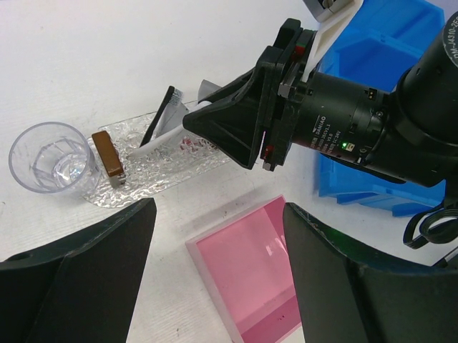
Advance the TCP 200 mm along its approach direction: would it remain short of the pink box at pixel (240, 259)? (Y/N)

N

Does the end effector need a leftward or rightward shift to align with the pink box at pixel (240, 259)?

My answer: right.

